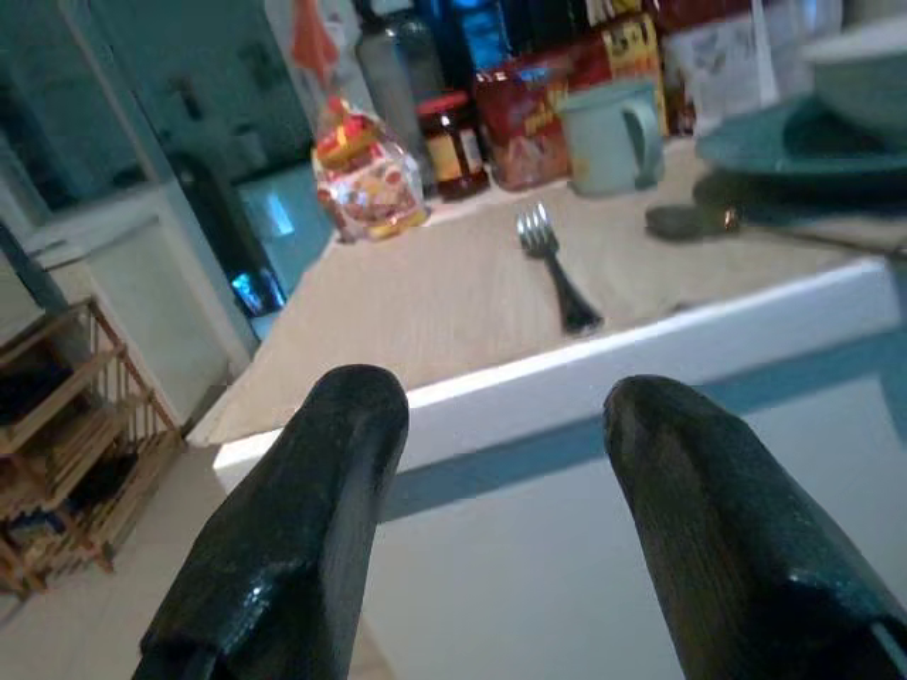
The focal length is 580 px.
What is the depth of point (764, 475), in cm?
6.7
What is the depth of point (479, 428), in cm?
28.2
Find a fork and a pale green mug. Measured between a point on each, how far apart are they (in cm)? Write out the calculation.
Fork: pixel (540, 244), depth ≈ 41.5 cm
Pale green mug: pixel (612, 131), depth ≈ 45.0 cm
Offset in the image plane ≈ 11.3 cm
Depth offset = 45.0 − 41.5 = 3.5 cm
Straight-line distance = √(offset in the image plane² + depth offset²) = √(11.3² + 3.5²) = 11.8 cm
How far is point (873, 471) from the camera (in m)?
0.326
